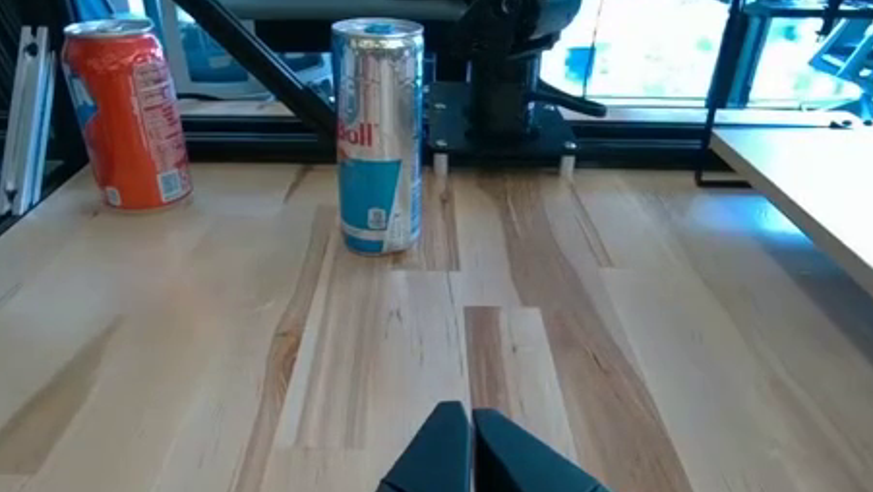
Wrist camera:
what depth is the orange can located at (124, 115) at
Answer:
approximately 41.1 cm
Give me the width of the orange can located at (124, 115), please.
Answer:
approximately 6.2 cm
